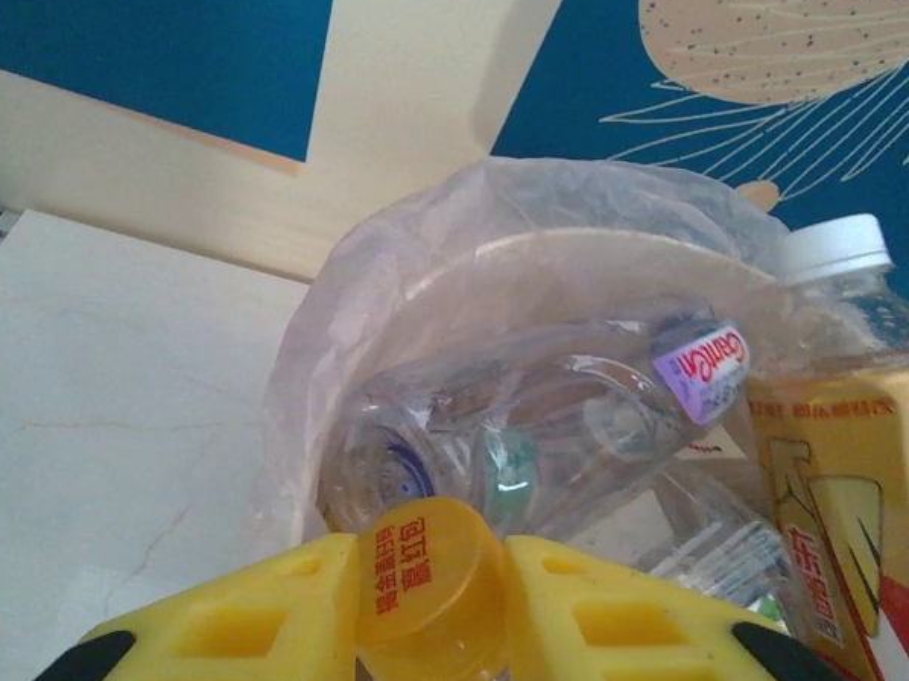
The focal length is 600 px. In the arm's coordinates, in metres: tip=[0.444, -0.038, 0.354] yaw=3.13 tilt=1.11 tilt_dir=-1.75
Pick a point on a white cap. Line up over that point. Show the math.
White cap: at (845, 245)
Spot straight below the gripper: (433, 566)
Error right in the picture ~ 0.141 m
Error up in the picture ~ 0.112 m
Picture right, in the arm's axes = (cos(yaw), sin(yaw)) = (cos(3.13), sin(3.13)) = (-1.000, 0.012)
Picture up, in the arm's axes = (-sin(yaw), cos(yaw)) = (-0.012, -1.000)
Move = error right * picture right + error up * picture up = 0.141 * (-1.000, 0.012) + 0.112 * (-0.012, -1.000) = (-0.142, -0.110) m
New position = tip + move = (0.444, -0.038) + (-0.142, -0.110) = (0.302, -0.148) m
Length of the move = sqrt((-0.142)**2 + (-0.110)**2) = 0.180 m
Lined up before the move (within 0.02 m)? 0.180 >= 0.02, so no
